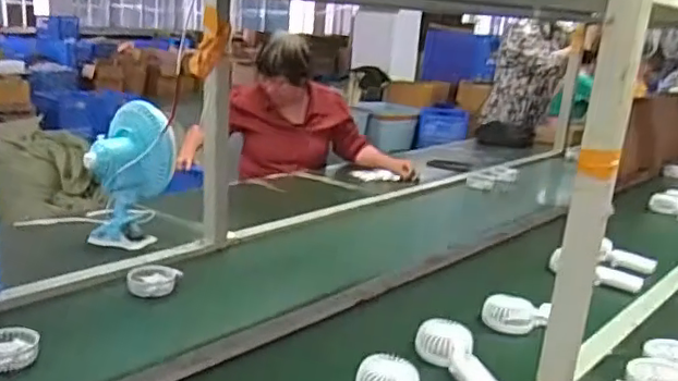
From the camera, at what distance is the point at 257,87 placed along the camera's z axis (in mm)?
2442

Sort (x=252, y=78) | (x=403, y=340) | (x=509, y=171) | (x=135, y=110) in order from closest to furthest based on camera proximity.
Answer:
(x=403, y=340), (x=135, y=110), (x=252, y=78), (x=509, y=171)

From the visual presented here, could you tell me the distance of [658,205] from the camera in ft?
7.966

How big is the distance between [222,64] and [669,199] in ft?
5.791

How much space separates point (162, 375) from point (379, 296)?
0.522 meters

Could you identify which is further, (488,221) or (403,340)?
(488,221)

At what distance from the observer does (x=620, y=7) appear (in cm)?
86.0

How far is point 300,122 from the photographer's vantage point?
8.289ft

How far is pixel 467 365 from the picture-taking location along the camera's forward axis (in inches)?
40.30

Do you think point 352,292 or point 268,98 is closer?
point 352,292

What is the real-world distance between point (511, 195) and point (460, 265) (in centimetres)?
106.9

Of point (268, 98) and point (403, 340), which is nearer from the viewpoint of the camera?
point (403, 340)

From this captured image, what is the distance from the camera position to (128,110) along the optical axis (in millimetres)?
1526

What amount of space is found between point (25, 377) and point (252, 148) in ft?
5.476

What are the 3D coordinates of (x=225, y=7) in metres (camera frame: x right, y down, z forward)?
(-0.255, -0.410, 1.419)

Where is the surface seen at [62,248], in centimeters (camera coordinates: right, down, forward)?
(-73.2, 15.4, 162.1)

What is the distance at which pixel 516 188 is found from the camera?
2564mm

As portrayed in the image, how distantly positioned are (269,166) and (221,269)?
3.371ft

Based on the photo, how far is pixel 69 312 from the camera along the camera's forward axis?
1.078 metres

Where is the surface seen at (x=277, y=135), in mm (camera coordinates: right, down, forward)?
(-246, -218, 2523)

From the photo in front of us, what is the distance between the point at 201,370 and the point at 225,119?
2.283 ft

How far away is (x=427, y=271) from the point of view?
148.2cm

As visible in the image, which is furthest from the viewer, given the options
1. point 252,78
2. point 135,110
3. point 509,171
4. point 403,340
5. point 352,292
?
point 509,171
